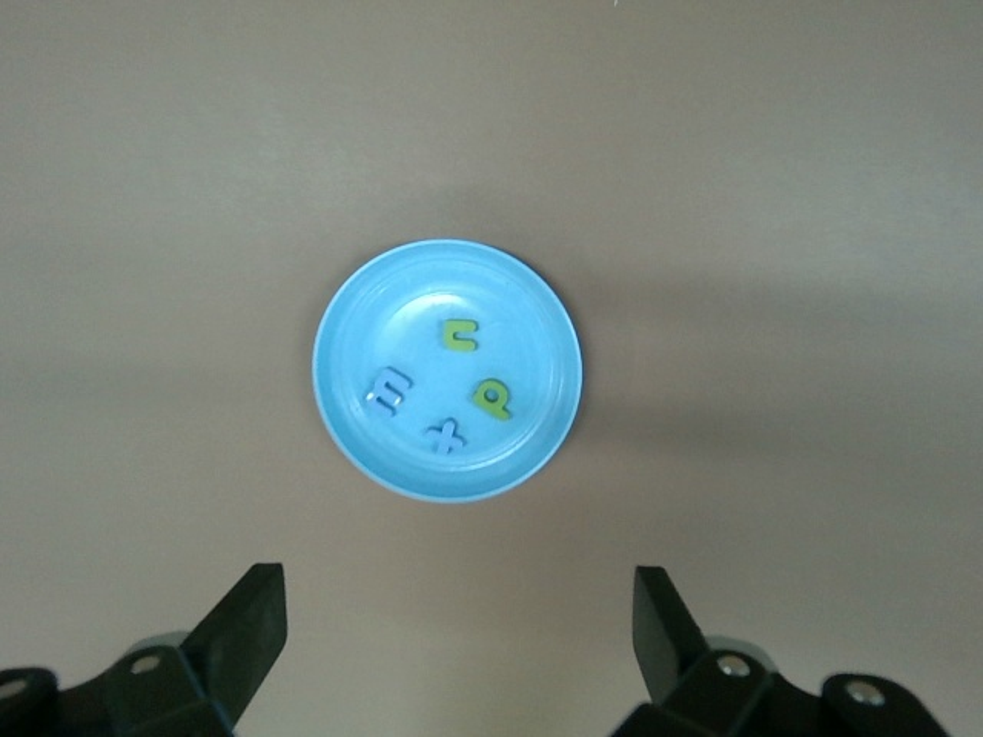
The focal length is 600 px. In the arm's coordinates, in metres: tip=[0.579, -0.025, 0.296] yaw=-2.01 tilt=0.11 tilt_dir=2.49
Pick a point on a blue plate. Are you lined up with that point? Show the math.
Blue plate: at (449, 369)
Where the gripper would land: (491, 381)
Gap right in the picture ~ -0.032 m
Gap up in the picture ~ 0.009 m
Picture right, in the arm's axes = (cos(yaw), sin(yaw)) = (cos(-2.01), sin(-2.01)) = (-0.425, -0.905)
Picture up, in the arm's axes = (-sin(yaw), cos(yaw)) = (0.905, -0.425)
Move = gap right * picture right + gap up * picture up = -0.032 * (-0.425, -0.905) + 0.009 * (0.905, -0.425) = (0.022, 0.025) m
Goal = tip + move = (0.579, -0.025) + (0.022, 0.025) = (0.601, 0.000) m
Length of the move = sqrt(0.022**2 + 0.025**2) = 0.033 m
Lined up (within 0.02 m)? 0.033 >= 0.02, so no
